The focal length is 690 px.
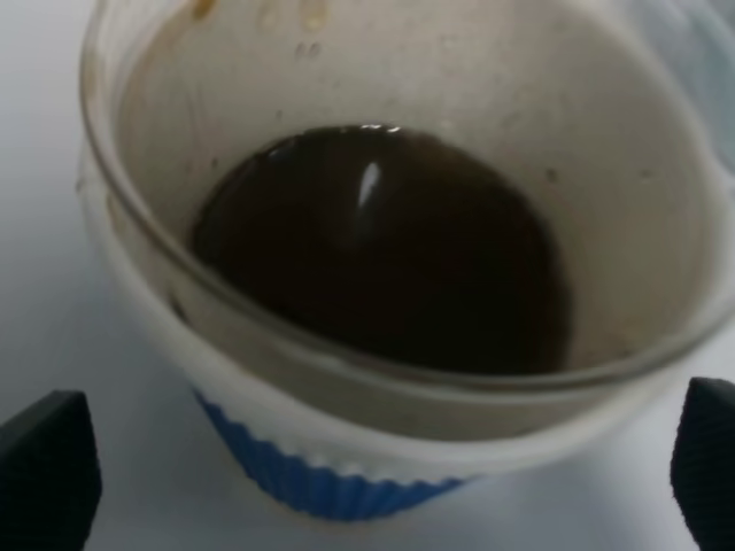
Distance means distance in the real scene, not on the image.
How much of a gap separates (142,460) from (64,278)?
4.1 centimetres

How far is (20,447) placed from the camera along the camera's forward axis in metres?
0.10

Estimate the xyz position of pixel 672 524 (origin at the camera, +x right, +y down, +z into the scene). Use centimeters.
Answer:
(5.8, 4.6, 13.1)

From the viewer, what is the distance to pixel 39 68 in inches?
6.49

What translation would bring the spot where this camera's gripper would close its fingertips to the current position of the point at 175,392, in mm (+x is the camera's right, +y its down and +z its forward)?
(-40, -10, 8)

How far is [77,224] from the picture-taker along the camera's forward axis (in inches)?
5.66

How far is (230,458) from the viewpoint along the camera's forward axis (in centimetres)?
12.3

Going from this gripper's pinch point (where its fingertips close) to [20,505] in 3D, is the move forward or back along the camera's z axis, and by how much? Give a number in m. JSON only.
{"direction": "back", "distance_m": 0.026}

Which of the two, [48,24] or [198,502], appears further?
[48,24]

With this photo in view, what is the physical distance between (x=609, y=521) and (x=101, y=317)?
0.10 m

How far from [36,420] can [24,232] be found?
53mm

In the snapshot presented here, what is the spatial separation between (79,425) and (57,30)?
10.9cm

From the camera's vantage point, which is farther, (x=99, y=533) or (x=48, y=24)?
(x=48, y=24)

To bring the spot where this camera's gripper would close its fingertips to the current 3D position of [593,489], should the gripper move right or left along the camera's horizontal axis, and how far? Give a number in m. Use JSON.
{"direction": "right", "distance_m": 0.039}

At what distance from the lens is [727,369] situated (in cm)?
15.1

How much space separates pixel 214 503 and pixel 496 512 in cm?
5.0

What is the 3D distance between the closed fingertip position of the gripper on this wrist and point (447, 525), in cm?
1.7

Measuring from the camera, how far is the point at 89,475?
11.6 cm

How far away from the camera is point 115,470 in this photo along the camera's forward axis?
119 mm

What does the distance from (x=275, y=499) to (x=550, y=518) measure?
5.1 cm

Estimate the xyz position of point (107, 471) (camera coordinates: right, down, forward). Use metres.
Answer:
(-0.044, 0.032, 0.118)

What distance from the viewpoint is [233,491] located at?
0.12 meters

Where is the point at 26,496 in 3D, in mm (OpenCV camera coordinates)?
(-46, 30, 95)

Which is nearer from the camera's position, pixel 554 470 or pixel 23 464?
pixel 23 464

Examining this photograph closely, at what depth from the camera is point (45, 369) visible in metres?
0.13
